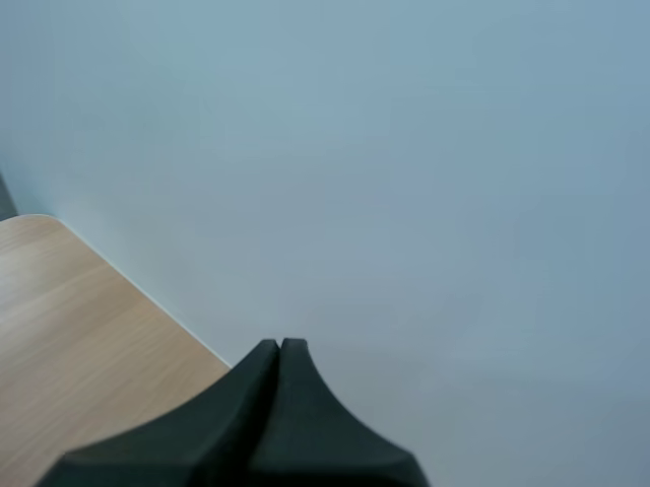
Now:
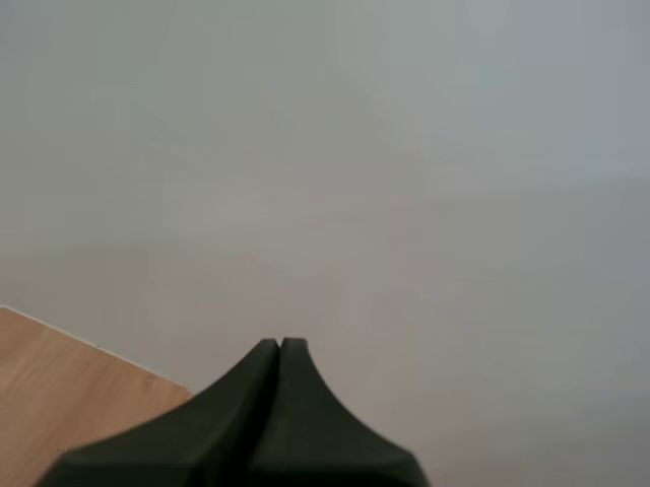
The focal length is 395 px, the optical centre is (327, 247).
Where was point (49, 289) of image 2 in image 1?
hidden
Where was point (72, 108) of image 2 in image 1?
[383, 211]
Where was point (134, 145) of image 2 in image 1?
[449, 262]
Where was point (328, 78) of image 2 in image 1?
out of view
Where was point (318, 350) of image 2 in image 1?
out of view
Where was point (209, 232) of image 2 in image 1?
[508, 373]
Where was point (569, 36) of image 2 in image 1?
out of view
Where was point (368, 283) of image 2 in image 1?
out of view
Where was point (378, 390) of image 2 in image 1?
out of view
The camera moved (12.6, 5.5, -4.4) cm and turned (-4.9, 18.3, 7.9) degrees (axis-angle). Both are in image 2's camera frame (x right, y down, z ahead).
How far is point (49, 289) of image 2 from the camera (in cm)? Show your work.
Same point in image 1: hidden, so can't triangulate
Estimated depth ≈ 41.1 cm
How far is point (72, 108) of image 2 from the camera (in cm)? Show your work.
Same point in image 1: (383, 211)
Lens distortion: small
Without the rotation = (383, 211) rotated by (4.9, -18.3, -7.9) degrees = (248, 177)
Parallax in x = 248 - 72 = 176 px
Pixels from centre = 248 - 327 = -79 px
Depth = (focal length × move right - pixels from centre × move ahead) / parallax = (395 × 12.6 - (-79) × (-4.4)) / 176 = (4977 - 347.6) / 176 = 4629.4 / 176 = 26.3 cm
